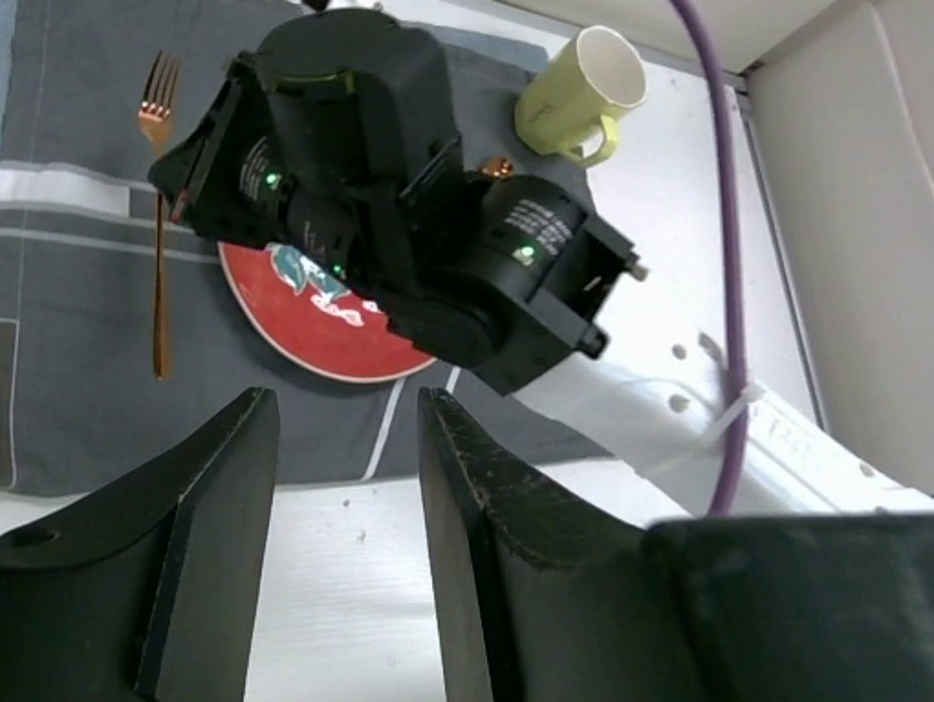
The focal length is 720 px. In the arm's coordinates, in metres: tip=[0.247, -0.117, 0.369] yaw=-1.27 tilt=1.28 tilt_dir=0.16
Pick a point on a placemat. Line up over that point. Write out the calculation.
Placemat: at (76, 411)
Where the gripper would land: (127, 530)
Error right in the picture ≈ -0.040 m
Error up in the picture ≈ 0.072 m
Picture right, in the arm's axes = (cos(yaw), sin(yaw)) = (cos(-1.27), sin(-1.27)) = (0.296, -0.955)
Picture up, in the arm's axes = (-sin(yaw), cos(yaw)) = (0.955, 0.296)
Move = error right * picture right + error up * picture up = -0.040 * (0.296, -0.955) + 0.072 * (0.955, 0.296) = (0.057, 0.060) m
Goal = tip + move = (0.247, -0.117) + (0.057, 0.060) = (0.304, -0.057) m
Distance to move = sqrt(0.057^2 + 0.060^2) = 0.083 m
Already lined up (within 0.02 m)? 0.083 >= 0.02, so no
